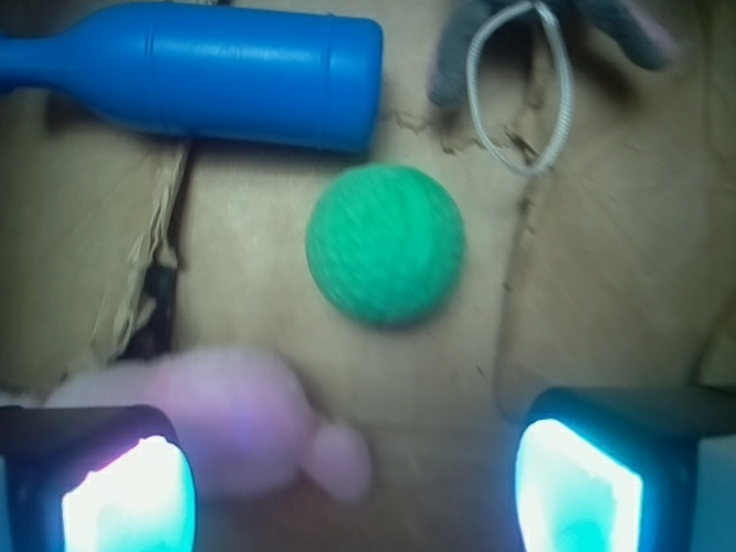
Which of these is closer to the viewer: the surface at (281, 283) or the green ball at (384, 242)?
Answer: Pretty sure it's the green ball at (384, 242).
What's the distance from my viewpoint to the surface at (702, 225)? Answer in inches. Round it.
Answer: 5 inches or so.
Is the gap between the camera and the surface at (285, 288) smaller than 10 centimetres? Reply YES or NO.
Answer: NO
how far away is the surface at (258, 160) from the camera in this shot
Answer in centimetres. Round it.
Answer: The surface at (258, 160) sits about 13 centimetres away.
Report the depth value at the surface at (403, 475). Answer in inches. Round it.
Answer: Close to 5 inches.
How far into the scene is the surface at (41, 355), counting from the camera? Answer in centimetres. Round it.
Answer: 12 centimetres, roughly.
